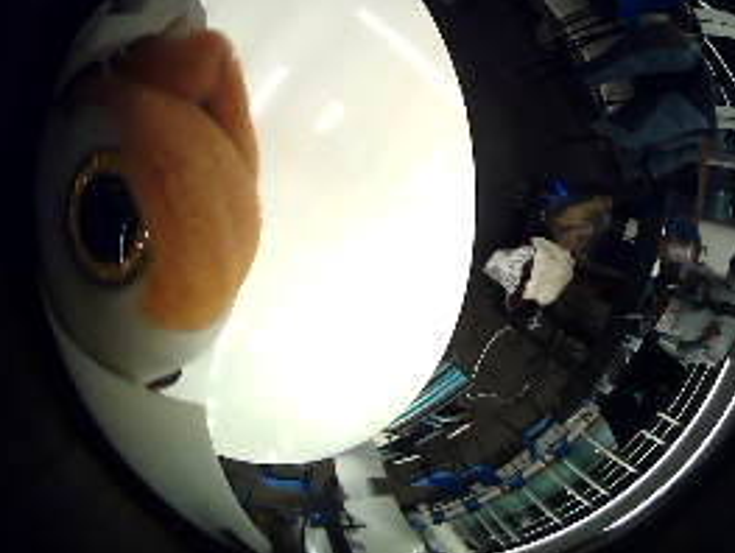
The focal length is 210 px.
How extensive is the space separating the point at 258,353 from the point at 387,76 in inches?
12.48

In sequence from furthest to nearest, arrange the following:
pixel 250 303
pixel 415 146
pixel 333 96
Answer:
pixel 250 303, pixel 415 146, pixel 333 96

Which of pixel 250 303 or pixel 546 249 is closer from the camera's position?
pixel 250 303

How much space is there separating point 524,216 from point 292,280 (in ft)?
4.08

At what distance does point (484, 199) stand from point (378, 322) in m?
1.02

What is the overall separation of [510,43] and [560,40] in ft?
1.65

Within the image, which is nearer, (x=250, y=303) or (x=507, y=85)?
(x=250, y=303)

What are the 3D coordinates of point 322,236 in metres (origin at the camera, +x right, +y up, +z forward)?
(-0.041, 0.034, 0.190)

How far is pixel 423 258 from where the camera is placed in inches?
8.37

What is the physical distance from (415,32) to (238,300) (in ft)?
1.05

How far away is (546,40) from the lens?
455 millimetres

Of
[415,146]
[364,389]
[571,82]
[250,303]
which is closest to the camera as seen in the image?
[415,146]

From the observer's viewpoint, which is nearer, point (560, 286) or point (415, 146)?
point (415, 146)

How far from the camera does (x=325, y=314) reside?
0.23 meters

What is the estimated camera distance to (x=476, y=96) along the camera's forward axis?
704 millimetres

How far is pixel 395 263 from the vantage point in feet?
0.69

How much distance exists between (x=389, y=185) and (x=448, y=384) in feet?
1.41

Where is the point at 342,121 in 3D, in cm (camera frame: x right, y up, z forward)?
(-2.7, 12.6, 14.7)

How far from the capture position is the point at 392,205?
0.606 feet

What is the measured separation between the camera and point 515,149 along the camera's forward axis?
2.757ft

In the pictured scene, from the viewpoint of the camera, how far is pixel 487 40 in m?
0.54

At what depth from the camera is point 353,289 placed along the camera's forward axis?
21.7 cm

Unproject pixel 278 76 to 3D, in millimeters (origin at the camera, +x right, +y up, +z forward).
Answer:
(-89, 157, 123)
